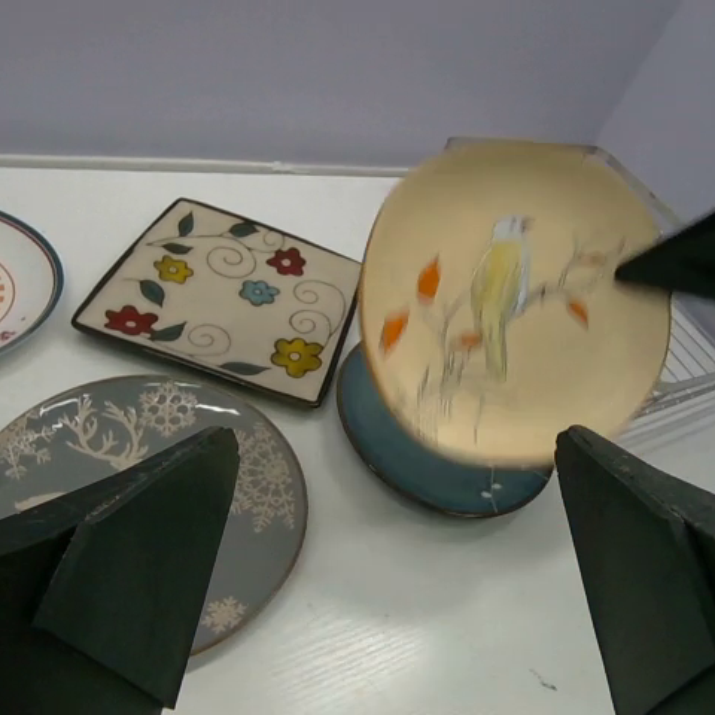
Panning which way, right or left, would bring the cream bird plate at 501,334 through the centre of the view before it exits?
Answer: right
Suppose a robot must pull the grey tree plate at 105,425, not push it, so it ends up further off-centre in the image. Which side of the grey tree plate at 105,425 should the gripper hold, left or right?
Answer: left
